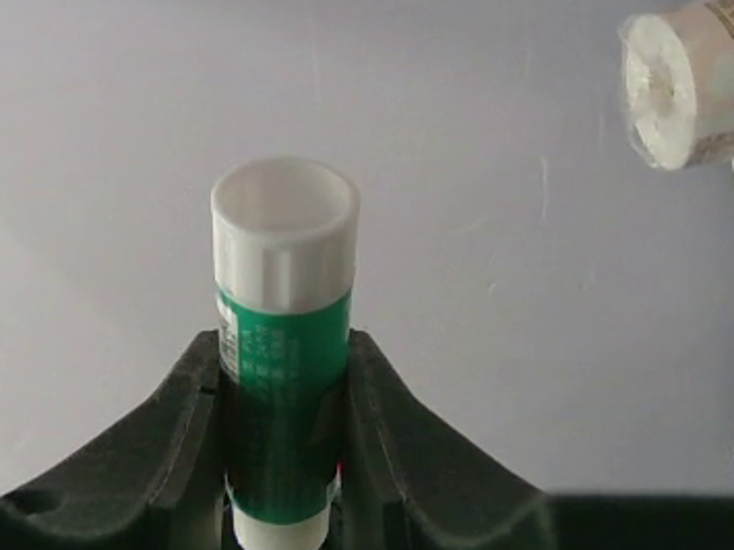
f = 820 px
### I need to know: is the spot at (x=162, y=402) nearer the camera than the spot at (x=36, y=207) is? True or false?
true

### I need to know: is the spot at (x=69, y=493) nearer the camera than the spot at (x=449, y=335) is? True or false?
true

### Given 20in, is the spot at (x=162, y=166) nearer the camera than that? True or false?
false

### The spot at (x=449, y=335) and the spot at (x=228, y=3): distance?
approximately 14.3in

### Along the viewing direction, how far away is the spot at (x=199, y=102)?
approximately 28.5in

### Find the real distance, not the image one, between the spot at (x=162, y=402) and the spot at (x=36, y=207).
approximately 27.0in

